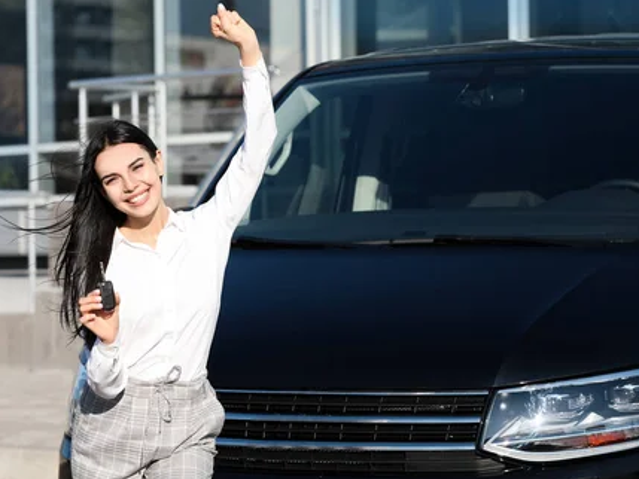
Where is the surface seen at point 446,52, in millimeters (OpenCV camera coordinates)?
(418, -617, 8812)

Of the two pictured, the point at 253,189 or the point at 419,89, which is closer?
the point at 253,189

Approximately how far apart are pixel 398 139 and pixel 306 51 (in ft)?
44.7

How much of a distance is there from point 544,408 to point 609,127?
2011 mm

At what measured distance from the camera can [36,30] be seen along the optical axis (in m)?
25.8

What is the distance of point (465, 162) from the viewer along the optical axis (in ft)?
26.7

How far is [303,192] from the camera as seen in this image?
875 centimetres

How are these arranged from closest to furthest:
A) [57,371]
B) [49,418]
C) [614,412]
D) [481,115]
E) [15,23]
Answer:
[614,412] → [481,115] → [49,418] → [57,371] → [15,23]

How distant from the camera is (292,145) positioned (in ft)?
29.2

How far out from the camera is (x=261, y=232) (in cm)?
795

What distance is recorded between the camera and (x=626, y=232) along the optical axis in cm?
732

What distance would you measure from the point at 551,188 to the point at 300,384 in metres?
1.65

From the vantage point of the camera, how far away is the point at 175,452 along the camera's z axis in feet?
19.8

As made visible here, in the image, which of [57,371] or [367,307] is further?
[57,371]

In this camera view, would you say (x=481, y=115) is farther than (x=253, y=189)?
Yes

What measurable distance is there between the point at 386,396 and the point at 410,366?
0.40 feet

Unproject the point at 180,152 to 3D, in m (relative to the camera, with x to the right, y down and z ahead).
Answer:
(-1.16, -0.73, 22.38)

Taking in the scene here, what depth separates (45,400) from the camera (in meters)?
16.5

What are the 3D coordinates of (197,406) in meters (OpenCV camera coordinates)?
(-0.28, 0.38, 6.07)

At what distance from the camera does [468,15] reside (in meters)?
20.9

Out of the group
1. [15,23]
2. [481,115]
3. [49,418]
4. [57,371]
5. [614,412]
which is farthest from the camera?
[15,23]

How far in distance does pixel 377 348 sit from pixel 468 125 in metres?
1.93

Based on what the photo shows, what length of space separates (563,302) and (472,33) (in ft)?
47.3
